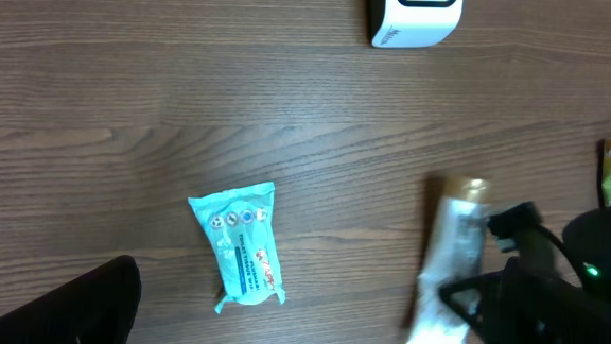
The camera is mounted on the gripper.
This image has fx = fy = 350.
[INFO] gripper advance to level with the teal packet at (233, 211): 8.6 in
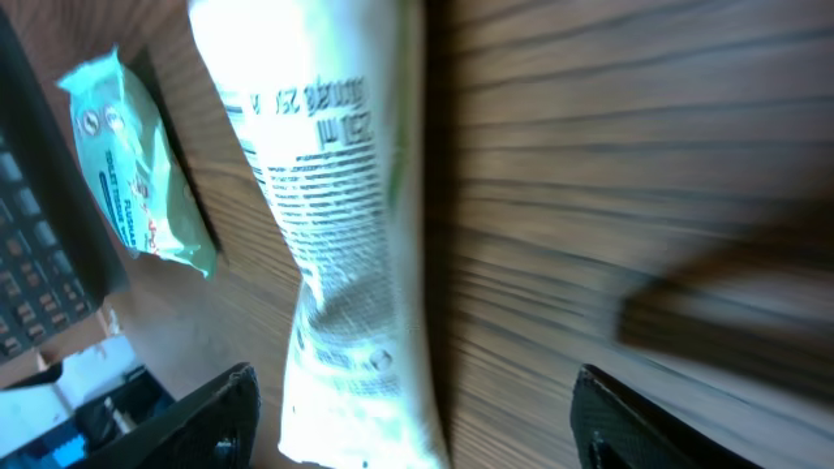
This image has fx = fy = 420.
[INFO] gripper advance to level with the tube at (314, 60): 0.8 in
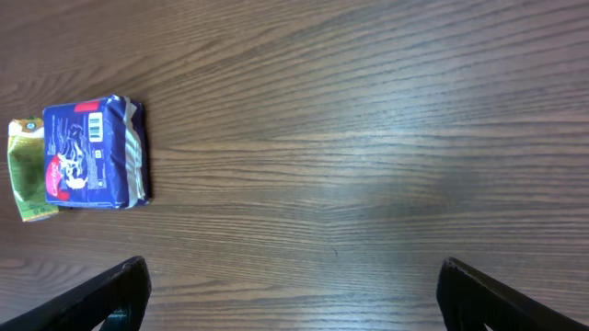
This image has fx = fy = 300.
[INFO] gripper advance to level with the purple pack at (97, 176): 9.2 in
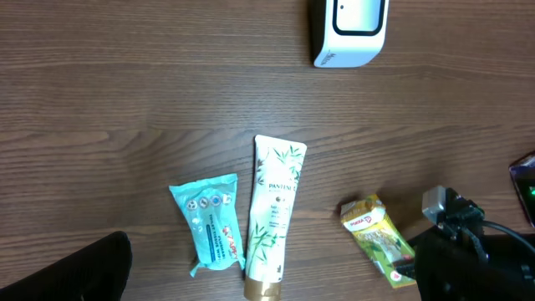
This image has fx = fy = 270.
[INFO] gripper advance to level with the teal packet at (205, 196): 8.4 in
